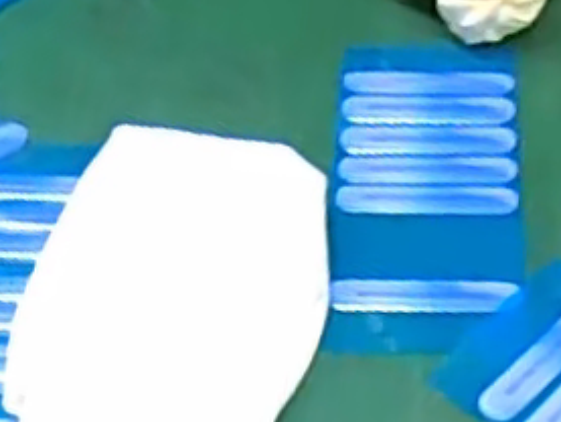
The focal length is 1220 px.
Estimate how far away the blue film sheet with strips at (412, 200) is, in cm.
35.1
